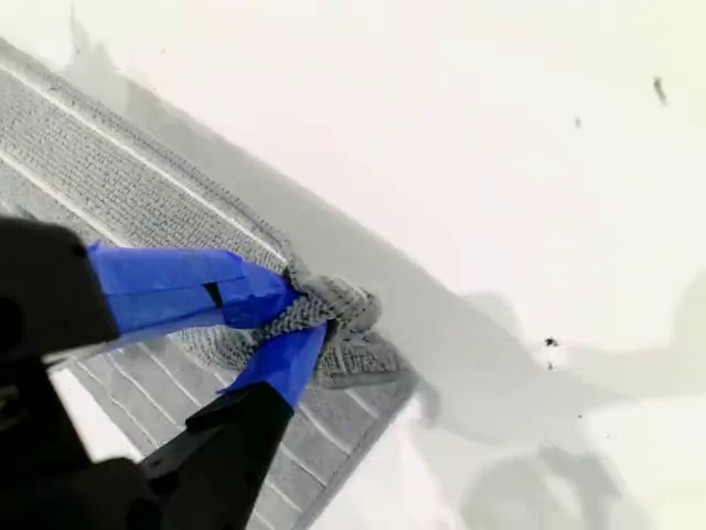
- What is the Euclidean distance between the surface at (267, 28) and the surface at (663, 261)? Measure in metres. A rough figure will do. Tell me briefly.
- I get 0.17 m.
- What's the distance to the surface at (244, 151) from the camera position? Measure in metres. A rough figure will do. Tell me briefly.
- Looks like 0.23 m.
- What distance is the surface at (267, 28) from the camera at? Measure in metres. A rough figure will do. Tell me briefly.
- I'd estimate 0.20 m.
